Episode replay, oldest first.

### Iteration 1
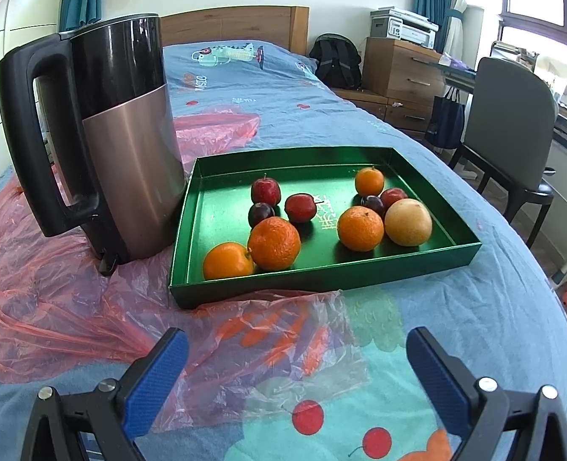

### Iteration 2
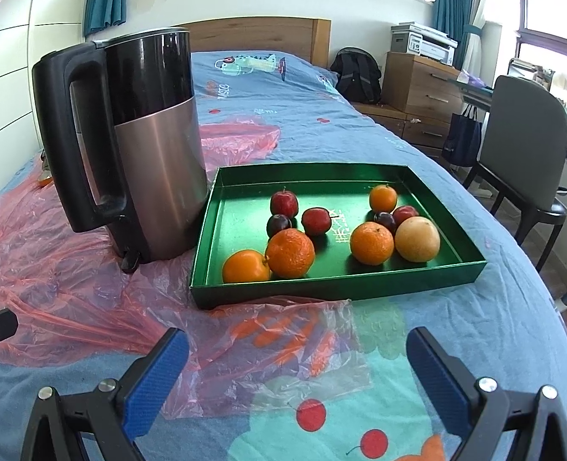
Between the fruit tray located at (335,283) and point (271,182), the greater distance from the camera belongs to point (271,182).
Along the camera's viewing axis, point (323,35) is 137.2 centimetres out.
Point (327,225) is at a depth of 27.9 centimetres.
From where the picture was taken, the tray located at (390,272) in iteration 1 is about 20.9 centimetres away.
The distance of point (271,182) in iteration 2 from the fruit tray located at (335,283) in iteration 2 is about 21.7 centimetres.
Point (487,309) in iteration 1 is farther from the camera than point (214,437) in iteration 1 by 6.1 centimetres.
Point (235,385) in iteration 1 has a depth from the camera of 14.2 centimetres.
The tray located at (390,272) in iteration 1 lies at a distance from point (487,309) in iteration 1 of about 10.6 centimetres.
